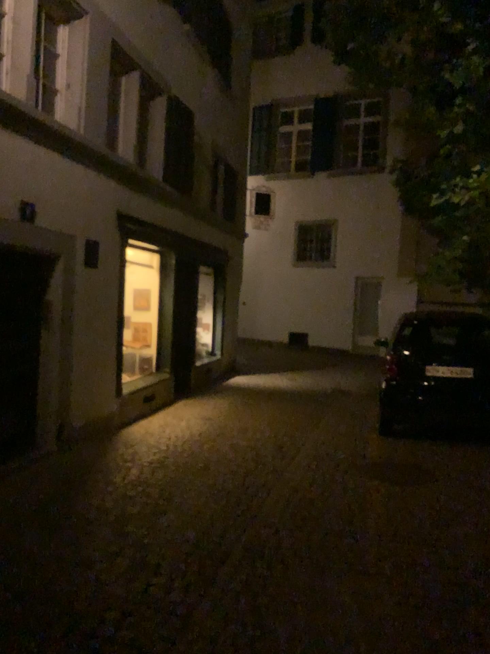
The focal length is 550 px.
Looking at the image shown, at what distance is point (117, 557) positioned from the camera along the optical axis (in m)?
3.31

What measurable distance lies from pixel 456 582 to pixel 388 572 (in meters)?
0.38

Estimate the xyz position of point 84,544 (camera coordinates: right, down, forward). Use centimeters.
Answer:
(-100, 140, 344)

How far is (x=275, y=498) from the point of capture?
14.7 ft

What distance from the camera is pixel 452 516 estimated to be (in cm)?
412

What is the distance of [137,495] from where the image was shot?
14.1 ft

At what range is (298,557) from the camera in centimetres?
345

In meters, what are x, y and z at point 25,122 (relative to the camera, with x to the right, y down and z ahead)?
(-1.76, -1.59, 4.44)

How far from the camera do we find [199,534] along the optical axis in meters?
3.72

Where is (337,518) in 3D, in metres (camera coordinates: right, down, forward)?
(0.69, 1.47, 4.07)

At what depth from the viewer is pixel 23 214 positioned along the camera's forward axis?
4398mm

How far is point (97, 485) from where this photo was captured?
4441mm

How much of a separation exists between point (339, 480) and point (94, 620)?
276 centimetres

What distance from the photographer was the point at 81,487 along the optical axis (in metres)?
4.36
